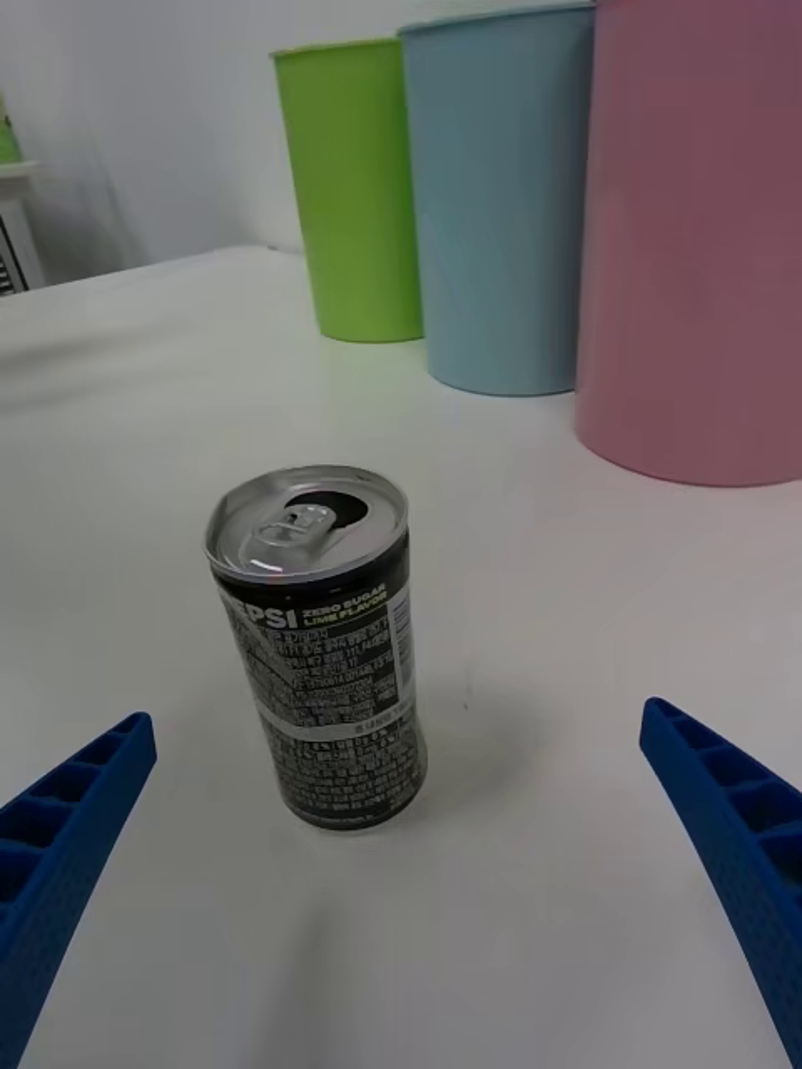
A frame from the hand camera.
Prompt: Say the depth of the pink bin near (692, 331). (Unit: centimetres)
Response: Approximately 31.7 cm.

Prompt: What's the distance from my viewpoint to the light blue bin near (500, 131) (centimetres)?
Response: The camera is 37.8 cm from the light blue bin near (500, 131).

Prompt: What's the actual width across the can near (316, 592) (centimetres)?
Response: 4.6 cm

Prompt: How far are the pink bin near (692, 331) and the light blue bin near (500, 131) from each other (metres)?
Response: About 0.171 m, straight-line.

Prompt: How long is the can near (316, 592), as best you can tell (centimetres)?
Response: It's 11.2 cm long.

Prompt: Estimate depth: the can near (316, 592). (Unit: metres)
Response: Looks like 0.150 m.

